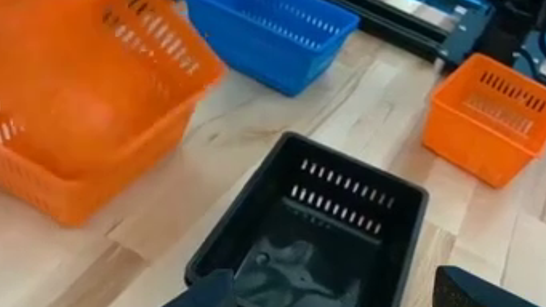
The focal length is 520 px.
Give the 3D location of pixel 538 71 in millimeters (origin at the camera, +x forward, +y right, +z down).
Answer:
(673, 344, -106)

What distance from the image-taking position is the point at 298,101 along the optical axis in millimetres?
529

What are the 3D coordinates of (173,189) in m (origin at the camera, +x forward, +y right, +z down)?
(0.394, -0.075, 0.028)

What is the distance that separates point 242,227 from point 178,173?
0.102 meters

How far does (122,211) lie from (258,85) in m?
0.222

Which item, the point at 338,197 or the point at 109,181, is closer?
the point at 109,181

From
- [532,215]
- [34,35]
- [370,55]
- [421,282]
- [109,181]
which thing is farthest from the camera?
[370,55]

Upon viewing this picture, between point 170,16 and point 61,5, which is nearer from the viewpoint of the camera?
point 61,5

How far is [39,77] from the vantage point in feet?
0.982

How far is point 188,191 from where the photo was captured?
396 mm

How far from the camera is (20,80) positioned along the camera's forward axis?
0.293 meters

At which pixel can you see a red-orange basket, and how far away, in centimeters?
(82,27), 33.8 centimeters

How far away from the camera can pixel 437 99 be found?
498 millimetres

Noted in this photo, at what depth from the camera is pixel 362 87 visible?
0.583 metres

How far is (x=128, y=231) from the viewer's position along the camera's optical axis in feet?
1.161

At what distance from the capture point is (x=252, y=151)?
0.452m

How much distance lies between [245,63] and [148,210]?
21.7 centimetres

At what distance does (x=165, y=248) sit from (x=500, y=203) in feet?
1.029
